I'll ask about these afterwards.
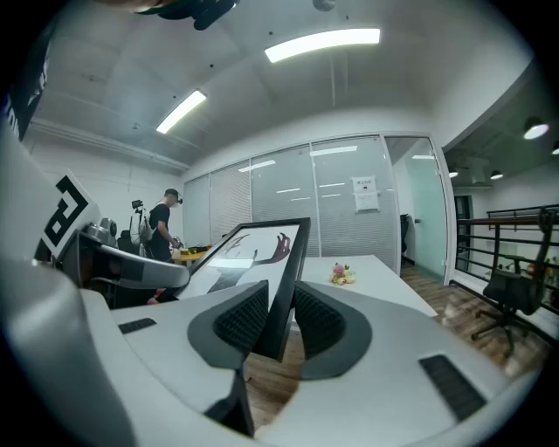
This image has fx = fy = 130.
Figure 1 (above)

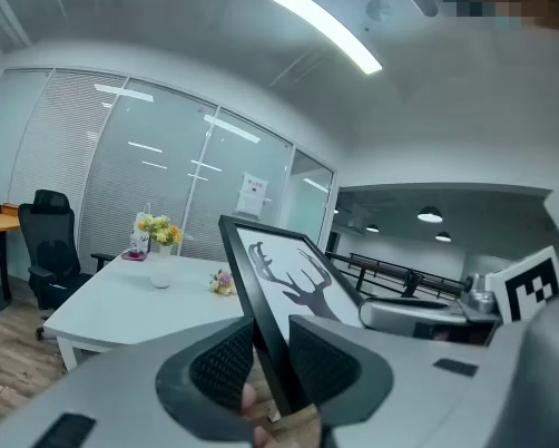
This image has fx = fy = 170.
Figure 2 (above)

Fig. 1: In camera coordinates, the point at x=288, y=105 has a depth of 2.1 m.
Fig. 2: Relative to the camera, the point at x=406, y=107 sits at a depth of 2.1 m.
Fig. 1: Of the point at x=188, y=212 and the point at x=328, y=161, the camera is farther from the point at x=188, y=212.
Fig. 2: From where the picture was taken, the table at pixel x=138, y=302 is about 0.5 m away.
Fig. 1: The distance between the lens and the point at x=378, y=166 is 1.6 m.
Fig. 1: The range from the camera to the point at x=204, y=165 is 2.9 m.
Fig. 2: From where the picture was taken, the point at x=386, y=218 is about 5.7 m away.
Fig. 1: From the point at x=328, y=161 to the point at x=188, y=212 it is 3.5 m.
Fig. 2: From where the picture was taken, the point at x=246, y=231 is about 0.2 m away.
